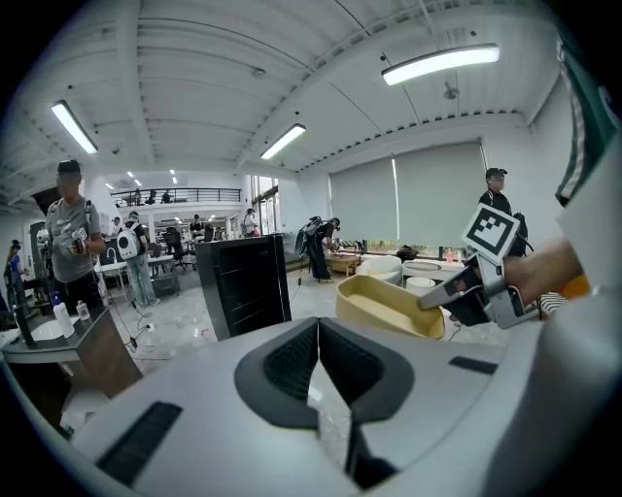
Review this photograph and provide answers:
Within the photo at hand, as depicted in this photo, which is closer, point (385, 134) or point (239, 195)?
point (385, 134)

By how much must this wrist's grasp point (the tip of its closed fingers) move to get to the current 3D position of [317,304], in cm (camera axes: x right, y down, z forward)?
(6.0, 77.2, 195.2)

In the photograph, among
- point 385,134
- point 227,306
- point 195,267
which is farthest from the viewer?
point 195,267

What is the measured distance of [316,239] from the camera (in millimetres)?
2477

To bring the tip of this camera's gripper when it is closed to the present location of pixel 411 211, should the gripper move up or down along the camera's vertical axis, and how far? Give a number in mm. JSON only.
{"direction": "up", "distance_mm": 791}

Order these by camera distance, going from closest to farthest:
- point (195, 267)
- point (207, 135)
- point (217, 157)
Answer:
point (207, 135)
point (217, 157)
point (195, 267)

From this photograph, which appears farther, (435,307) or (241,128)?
(241,128)

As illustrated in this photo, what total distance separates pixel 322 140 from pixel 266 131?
1194 millimetres

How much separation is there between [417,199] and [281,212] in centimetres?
408.5

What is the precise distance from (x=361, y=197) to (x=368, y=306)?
133.89 inches

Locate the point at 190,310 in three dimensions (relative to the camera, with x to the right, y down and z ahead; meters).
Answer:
(-1.927, 0.988, 1.827)

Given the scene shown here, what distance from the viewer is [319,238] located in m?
2.491

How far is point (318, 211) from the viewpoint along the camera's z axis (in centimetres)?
398.5

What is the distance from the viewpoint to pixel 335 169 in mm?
3483

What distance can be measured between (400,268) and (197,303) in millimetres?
3527

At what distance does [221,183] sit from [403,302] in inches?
251.73

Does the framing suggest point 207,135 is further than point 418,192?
No

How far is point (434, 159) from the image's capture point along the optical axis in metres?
2.031

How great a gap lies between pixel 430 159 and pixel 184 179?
282.90 inches

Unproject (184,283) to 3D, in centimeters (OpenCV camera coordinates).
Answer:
(-295.8, 83.0, 269.3)

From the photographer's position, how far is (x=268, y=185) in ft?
16.690

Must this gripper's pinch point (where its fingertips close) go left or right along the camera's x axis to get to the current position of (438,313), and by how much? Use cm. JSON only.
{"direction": "right", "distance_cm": 20.2}

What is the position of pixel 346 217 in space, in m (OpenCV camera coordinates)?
(0.846, -0.757, 3.580)

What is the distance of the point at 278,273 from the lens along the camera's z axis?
885 mm

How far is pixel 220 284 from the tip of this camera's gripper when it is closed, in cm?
68.0

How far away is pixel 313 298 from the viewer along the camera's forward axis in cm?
226.6

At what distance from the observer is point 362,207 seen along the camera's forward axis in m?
3.247
